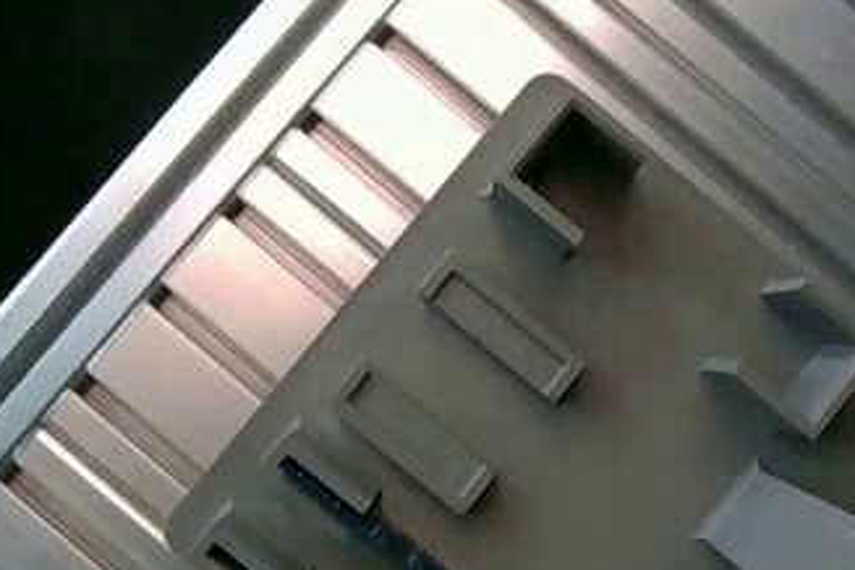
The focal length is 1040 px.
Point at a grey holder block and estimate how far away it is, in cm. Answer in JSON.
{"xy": [482, 312], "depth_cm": 34.4}
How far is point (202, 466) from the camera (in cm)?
35.6
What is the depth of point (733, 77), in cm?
36.5
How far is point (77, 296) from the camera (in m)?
0.361
